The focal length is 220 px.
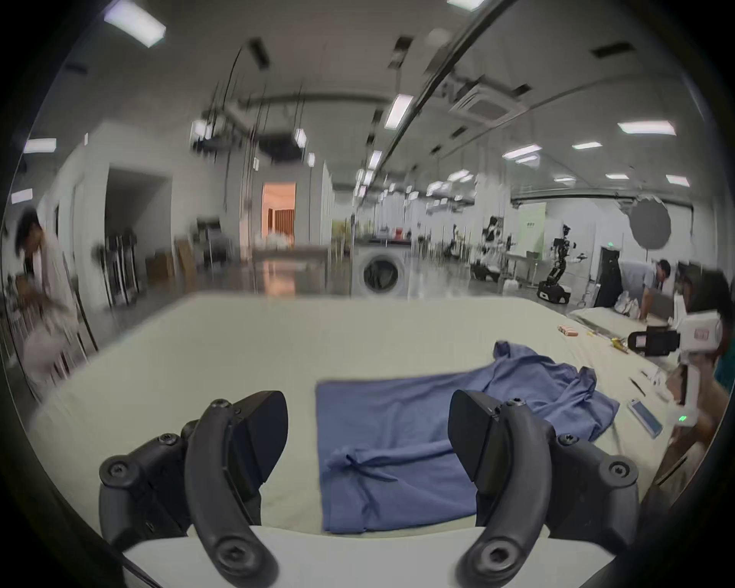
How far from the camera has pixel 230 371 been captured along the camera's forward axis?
0.436 metres

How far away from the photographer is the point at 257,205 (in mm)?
6112

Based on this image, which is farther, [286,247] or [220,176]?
[220,176]

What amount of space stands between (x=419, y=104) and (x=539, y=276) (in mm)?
4838

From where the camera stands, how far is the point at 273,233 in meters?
2.167

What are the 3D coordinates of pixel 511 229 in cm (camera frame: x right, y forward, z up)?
(510.8, 650.7, 231.7)

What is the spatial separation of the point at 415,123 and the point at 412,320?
8.733m

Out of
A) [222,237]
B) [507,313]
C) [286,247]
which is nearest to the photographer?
[507,313]

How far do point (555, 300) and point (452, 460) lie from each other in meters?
4.529

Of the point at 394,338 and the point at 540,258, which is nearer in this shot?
the point at 394,338

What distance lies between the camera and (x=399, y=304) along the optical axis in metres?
0.994

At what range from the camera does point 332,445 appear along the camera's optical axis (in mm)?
289

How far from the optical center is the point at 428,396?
40.1 centimetres

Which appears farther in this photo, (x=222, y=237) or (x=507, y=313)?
(x=222, y=237)

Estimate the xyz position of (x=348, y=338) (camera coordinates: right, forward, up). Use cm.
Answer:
(-5.9, 65.3, -13.5)

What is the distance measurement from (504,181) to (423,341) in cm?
827.2

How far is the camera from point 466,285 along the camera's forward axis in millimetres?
4310

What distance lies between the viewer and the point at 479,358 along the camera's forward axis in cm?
55.1

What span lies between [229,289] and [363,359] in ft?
11.516

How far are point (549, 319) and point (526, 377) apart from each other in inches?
26.26

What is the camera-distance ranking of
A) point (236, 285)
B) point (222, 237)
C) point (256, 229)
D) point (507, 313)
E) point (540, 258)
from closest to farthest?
point (507, 313)
point (236, 285)
point (540, 258)
point (222, 237)
point (256, 229)

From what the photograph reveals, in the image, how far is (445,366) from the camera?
0.521 m

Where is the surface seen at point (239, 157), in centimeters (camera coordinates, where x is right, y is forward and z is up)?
(-383.9, 491.2, 405.7)
